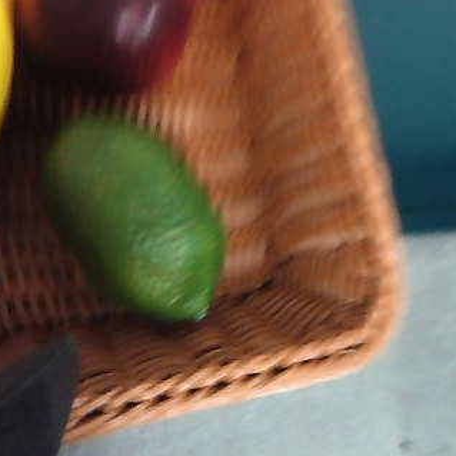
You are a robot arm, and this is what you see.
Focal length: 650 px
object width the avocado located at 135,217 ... 52 mm.
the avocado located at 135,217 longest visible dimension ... 87 mm.
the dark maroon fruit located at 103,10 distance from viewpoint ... 237 mm.
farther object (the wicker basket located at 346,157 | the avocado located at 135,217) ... The wicker basket.
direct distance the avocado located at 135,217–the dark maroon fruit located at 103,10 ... 77 mm.
